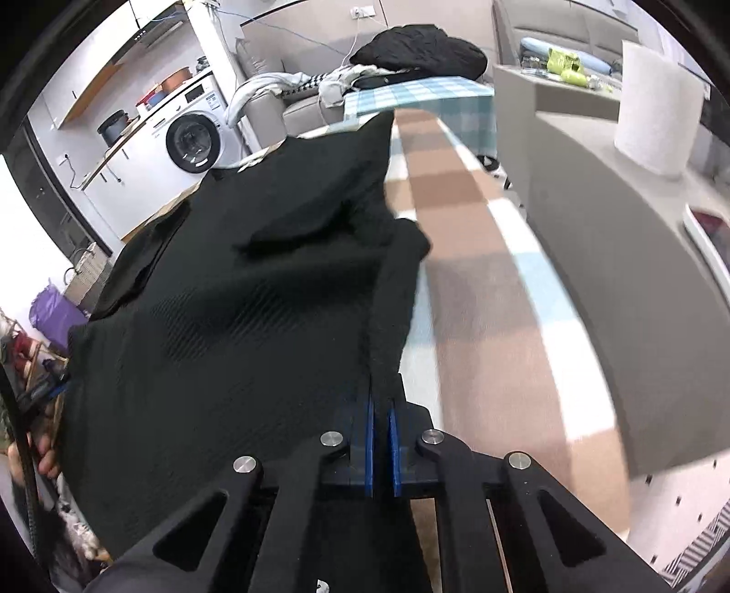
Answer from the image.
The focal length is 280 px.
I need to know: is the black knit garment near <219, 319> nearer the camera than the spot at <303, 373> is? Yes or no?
no
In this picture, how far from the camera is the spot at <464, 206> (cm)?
23.7
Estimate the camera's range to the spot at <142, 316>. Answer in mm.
207
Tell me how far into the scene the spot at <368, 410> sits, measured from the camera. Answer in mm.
94
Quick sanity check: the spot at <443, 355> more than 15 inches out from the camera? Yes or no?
no
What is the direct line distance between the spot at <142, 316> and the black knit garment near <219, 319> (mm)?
124
